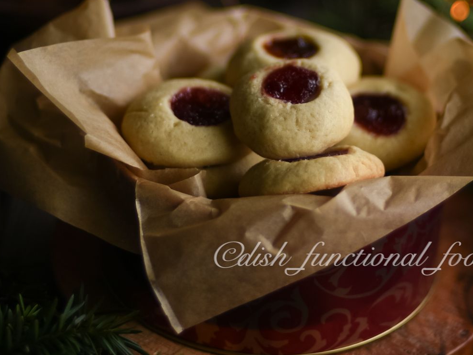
Q: please estimate depth for the red tin with scroll pattern at column 320, row 301
Tell me briefly.
A: Its depth is about 40.1 centimetres.
Q: Find the depth of point column 66, row 117. Tell me briefly.
A: Around 42.9 centimetres.
Q: What's the depth of the jam thumbprint cookie at column 311, row 173 in this frame? Tell me briefly.
A: The depth is 39.4 centimetres.
Q: How far is the red tin with scroll pattern at column 320, row 301 away from point column 66, row 117? Tell me briefly.
A: About 12.7 centimetres apart.
Q: Please tell me the depth of the brown parchment paper as seen from the camera. Tell me briefly.
A: The depth is 38.9 centimetres.
Q: Point column 337, row 139 is how far from the camera? Tell me briefly.
A: That's 41.1 centimetres.
Q: How far does the camera sit from point column 51, row 128? Tell me briefly.
A: I'd say 43.1 centimetres.
